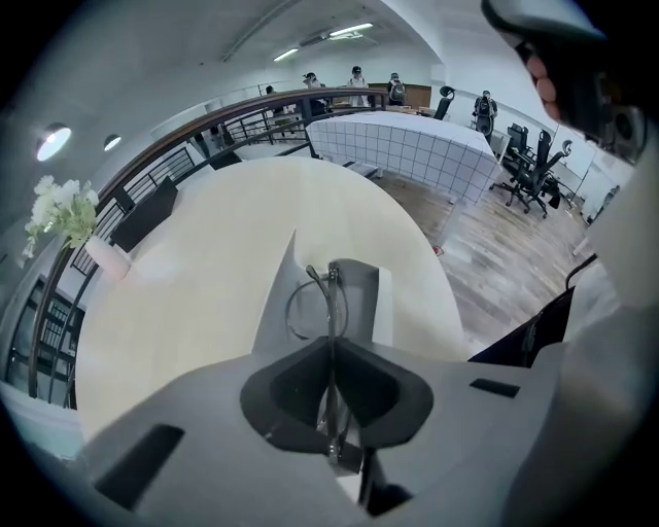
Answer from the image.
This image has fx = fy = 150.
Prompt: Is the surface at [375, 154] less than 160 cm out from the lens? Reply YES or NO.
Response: YES

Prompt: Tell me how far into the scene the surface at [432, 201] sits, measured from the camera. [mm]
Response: Approx. 1245 mm

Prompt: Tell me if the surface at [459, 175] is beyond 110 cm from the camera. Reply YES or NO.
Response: NO

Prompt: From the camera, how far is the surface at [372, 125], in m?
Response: Approx. 0.571 m

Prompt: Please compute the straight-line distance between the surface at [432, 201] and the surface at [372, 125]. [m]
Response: Approx. 1.032 m

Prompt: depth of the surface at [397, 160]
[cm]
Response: Approx. 62.7 cm

